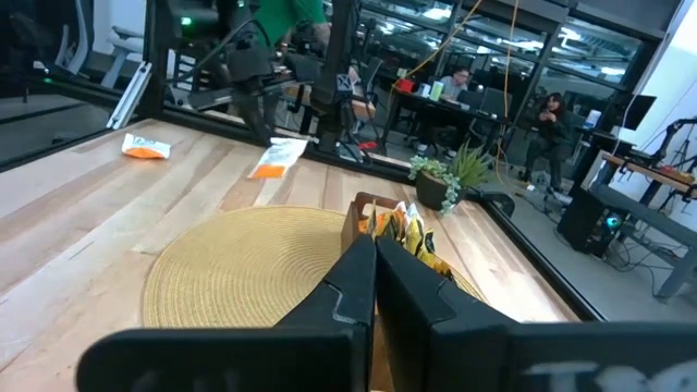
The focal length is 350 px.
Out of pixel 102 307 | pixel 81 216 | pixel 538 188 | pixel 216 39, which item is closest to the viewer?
pixel 102 307

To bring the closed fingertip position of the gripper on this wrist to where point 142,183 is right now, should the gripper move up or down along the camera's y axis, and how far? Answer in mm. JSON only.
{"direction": "up", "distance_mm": 33}

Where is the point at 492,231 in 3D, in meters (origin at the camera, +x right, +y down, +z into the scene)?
(0.268, 0.067, 0.648)

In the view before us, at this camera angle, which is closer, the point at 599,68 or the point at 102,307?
the point at 102,307

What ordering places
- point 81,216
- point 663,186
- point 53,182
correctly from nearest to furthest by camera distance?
1. point 81,216
2. point 53,182
3. point 663,186

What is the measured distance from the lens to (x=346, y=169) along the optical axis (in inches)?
29.62

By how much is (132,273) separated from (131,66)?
22.15 inches

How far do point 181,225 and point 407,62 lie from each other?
3.810 m

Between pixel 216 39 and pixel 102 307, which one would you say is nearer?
pixel 102 307

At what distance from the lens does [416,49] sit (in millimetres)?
3779

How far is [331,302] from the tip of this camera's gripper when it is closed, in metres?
0.046

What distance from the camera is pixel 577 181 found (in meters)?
3.560

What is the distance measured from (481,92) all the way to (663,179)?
5.607 feet

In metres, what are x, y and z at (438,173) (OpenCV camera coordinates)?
(0.170, -0.039, 0.657)

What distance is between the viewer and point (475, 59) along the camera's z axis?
149.82 inches

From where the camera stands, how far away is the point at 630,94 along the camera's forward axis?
3673mm

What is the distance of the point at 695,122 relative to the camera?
3.087 metres

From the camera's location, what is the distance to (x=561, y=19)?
3666mm

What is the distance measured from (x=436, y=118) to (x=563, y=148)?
130.2cm

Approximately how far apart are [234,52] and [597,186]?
3754 millimetres

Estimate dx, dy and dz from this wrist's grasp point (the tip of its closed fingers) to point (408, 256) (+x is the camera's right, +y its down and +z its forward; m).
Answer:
(0.005, -0.003, -0.020)

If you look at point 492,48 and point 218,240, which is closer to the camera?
point 218,240

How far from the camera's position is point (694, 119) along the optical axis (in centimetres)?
312.1

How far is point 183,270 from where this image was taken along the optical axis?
0.328 metres

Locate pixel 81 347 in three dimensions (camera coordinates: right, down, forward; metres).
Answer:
(-0.179, 0.104, 0.237)

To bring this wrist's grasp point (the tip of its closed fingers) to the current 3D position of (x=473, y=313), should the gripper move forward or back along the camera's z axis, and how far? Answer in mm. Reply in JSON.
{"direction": "back", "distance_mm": 47}

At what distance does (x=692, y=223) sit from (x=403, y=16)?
3.121 m
